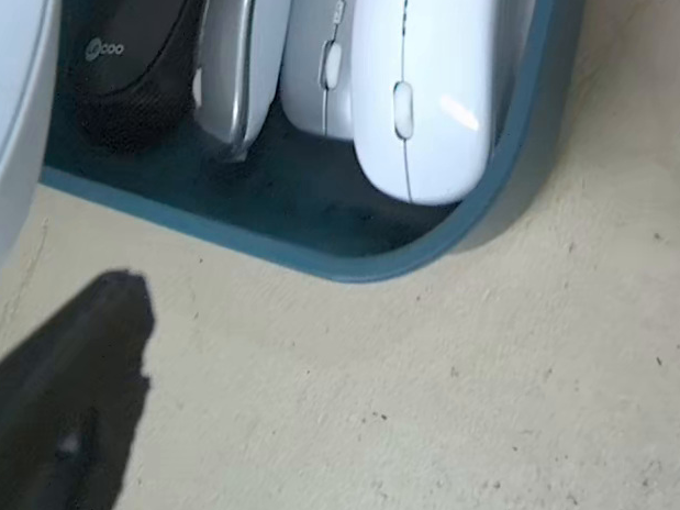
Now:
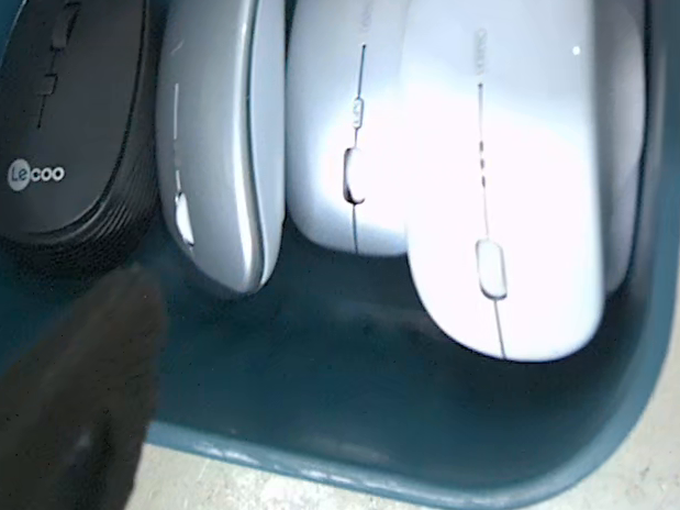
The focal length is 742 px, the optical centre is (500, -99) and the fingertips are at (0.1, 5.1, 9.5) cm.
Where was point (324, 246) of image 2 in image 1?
[303, 130]
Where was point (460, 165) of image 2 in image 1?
[389, 19]
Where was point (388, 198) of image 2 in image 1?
[346, 73]
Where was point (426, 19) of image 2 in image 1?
out of view
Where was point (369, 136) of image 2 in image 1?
[343, 28]
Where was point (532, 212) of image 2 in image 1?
[438, 62]
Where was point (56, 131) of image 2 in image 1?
[125, 18]
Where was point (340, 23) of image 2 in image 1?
out of view
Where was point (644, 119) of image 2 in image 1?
[547, 4]
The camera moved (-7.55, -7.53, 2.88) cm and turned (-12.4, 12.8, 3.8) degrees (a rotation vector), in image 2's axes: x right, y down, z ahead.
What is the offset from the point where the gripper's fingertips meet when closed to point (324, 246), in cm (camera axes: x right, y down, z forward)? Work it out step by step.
Same point in image 1: (303, 130)
Lens distortion: small
Corrected for the turn = (303, 130) rotated by (12.4, -12.8, -3.8) degrees = (136, -7)
Disparity in y = -7 - 246 = -253 px
Pixels from centre = -7 - (-99) = 92 px
Depth = (focal length * move down - pixels from centre * move ahead) / disparity = (742 * (-7.53) - 92 * 2.88) / (-253) = (-5587.26 - 264.96) / (-253) = -5852.22 / (-253) = 23.1 cm
Right of the camera: about -5.5 cm
Down from the camera: about 10.1 cm
Offset = (right, down, depth) - fingertips = (-5.5, 10.1, 23.1) - (0.1, 5.1, 9.5) = (-5.6, 5.0, 13.6) cm
Between the fingers? no
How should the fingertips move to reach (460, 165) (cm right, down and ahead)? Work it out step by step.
Same point in image 1: (389, 19)
Lens distortion: small
Corrected for the turn = (389, 19) rotated by (12.4, -12.8, -3.8) degrees = (216, -128)
Disparity in y = -128 - 165 = -293 px
Pixels from centre = -128 - (-99) = -29 px
Depth = (focal length * move down - pixels from centre * move ahead) / disparity = (742 * (-7.53) - (-29) * 2.88) / (-293) = (-5587.26 - (-83.52)) / (-293) = -5503.74 / (-293) = 18.8 cm
Right of the camera: about -1.0 cm
Down from the camera: about 6.2 cm
Offset = (right, down, depth) - fingertips = (-1.0, 6.2, 18.8) - (0.1, 5.1, 9.5) = (-1.1, 1.1, 9.3) cm
Between the fingers? no
